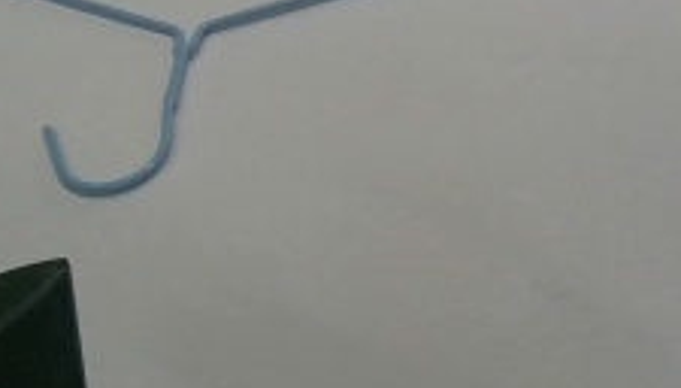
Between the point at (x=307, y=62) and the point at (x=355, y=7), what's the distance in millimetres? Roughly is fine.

43 mm

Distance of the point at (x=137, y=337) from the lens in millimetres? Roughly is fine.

225 mm

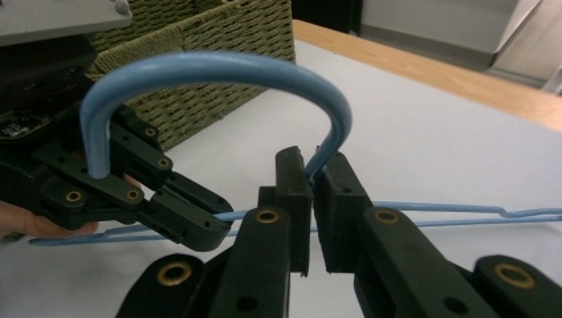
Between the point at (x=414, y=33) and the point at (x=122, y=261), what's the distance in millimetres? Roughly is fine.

1788 mm

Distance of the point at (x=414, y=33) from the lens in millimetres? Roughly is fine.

1591 mm

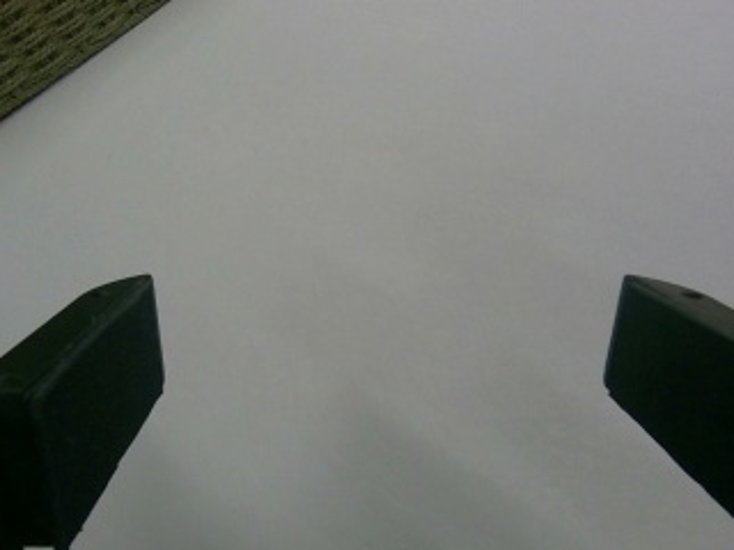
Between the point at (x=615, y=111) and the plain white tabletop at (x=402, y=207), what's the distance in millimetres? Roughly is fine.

115 mm

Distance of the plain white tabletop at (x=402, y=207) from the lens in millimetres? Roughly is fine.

239 mm

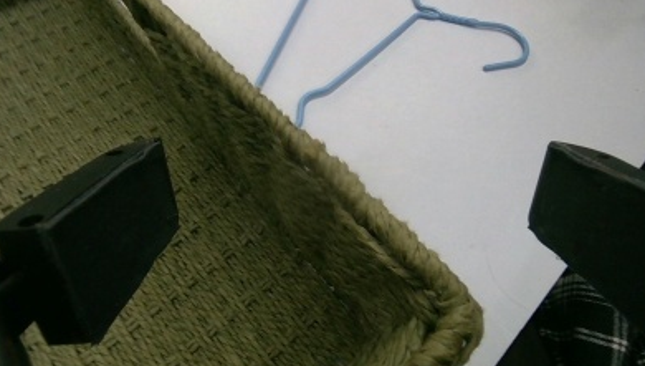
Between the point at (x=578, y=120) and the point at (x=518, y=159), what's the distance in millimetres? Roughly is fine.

71 mm

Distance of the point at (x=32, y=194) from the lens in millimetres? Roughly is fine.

207 mm

